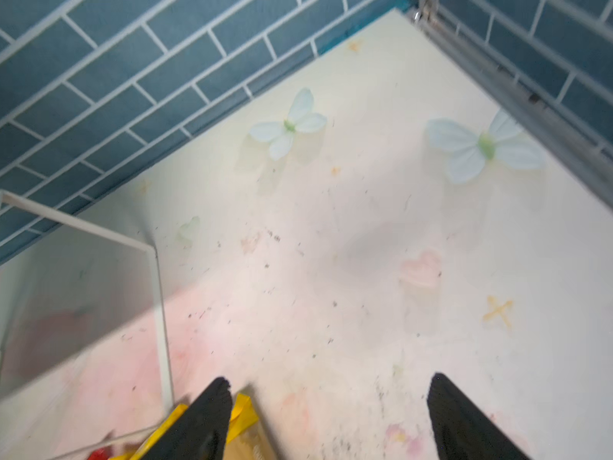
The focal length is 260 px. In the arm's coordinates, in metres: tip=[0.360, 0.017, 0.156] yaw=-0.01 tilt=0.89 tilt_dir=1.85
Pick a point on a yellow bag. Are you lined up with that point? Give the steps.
Yellow bag: at (244, 406)
Where the gripper would land if it went straight down: (379, 362)
Offset right in the image ~ -0.122 m
Offset up in the image ~ -0.037 m
Image right, in the arm's axes = (cos(yaw), sin(yaw)) = (cos(-0.01), sin(-0.01)) = (1.000, -0.010)
Image up, in the arm's axes = (-sin(yaw), cos(yaw)) = (0.010, 1.000)
Move = offset right * image right + offset up * image up = -0.122 * (1.000, -0.010) + (-0.037) * (0.010, 1.000) = (-0.122, -0.036) m
New position = tip + move = (0.360, 0.017) + (-0.122, -0.036) = (0.238, -0.019) m
Length of the move = sqrt((-0.122)**2 + (-0.036)**2) = 0.127 m
Lined up (within 0.02 m)? 0.127 >= 0.02, so no
